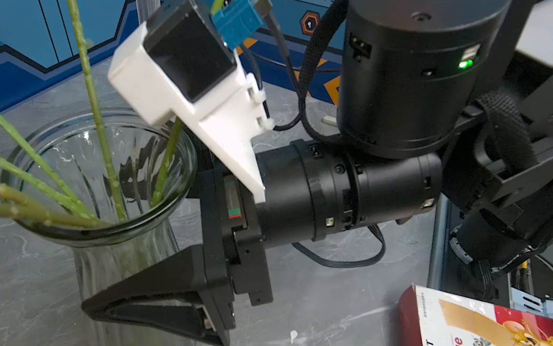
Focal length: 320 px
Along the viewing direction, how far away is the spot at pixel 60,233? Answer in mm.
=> About 130 millimeters.
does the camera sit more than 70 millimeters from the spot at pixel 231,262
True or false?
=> True.
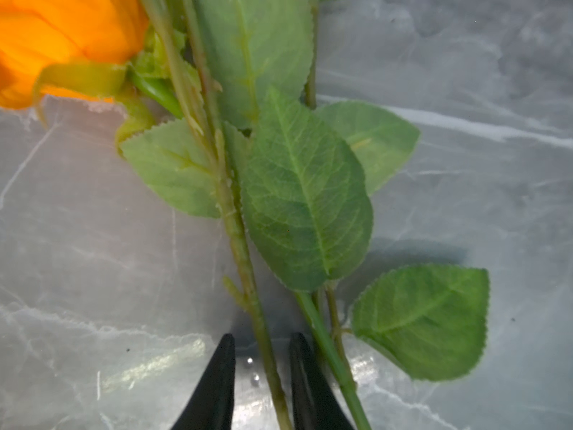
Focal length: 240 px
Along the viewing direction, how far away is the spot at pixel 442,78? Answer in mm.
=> About 100 millimeters.
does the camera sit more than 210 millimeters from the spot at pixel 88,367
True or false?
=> False.
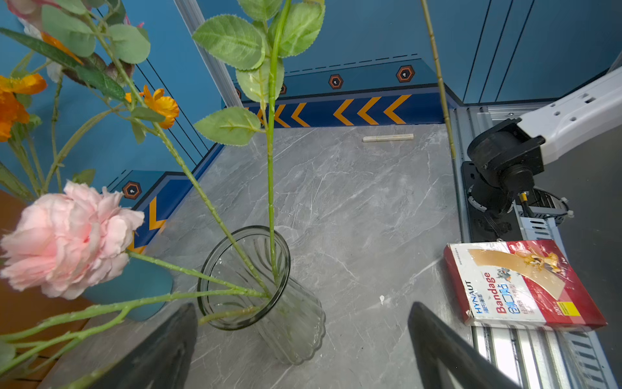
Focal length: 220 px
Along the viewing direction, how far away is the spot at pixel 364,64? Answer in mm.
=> About 617 millimeters.
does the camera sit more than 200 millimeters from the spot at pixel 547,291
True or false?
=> True.
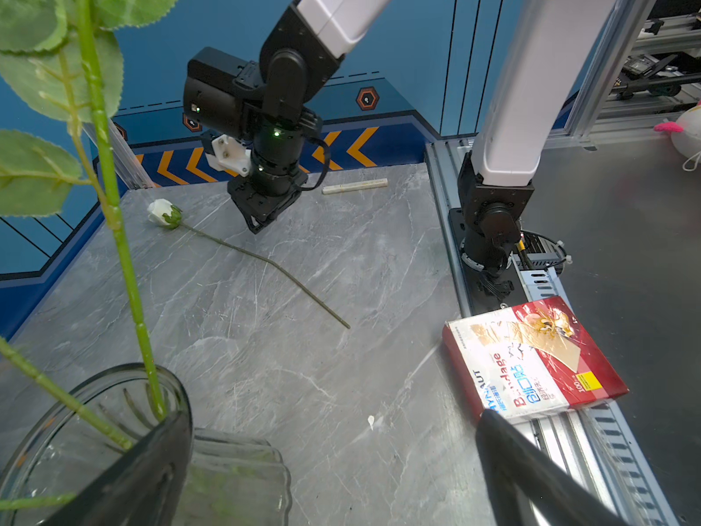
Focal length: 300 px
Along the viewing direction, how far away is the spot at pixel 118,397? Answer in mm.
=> About 173 millimeters.
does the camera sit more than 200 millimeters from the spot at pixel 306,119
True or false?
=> True.
